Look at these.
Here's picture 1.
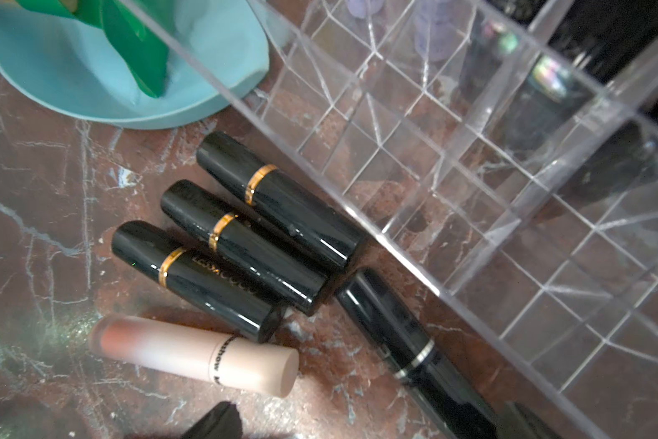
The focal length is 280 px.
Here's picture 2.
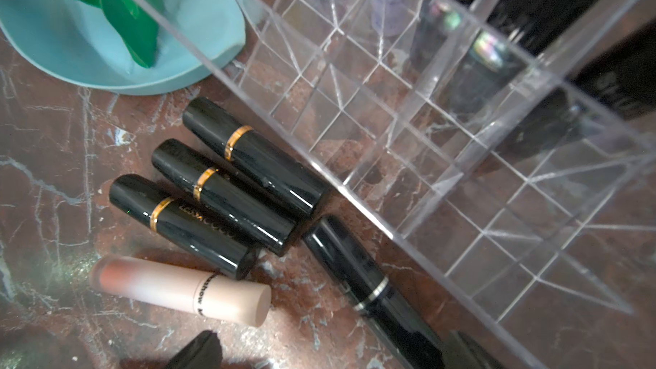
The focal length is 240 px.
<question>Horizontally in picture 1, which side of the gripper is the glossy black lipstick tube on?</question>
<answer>left</answer>
